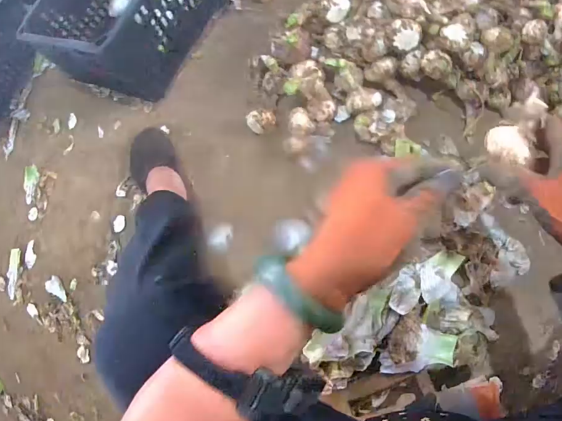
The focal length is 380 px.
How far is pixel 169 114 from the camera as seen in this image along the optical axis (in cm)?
70.3

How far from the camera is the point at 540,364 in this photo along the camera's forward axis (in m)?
0.53

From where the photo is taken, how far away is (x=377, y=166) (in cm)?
24.5

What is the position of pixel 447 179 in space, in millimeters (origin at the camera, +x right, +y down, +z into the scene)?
(114, -24, 246)

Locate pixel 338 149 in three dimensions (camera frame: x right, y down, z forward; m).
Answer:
(0.095, -0.105, 0.640)

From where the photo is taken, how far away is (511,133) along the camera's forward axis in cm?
26.4

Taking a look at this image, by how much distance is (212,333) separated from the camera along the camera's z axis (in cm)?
23.6

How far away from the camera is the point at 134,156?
697 millimetres

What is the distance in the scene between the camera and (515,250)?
0.55 metres

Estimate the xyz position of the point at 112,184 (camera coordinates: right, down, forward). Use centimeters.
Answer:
(-33.5, -6.0, 69.5)

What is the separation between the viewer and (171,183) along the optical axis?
61.8 centimetres

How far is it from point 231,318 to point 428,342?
0.41m

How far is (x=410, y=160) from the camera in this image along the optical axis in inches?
9.83
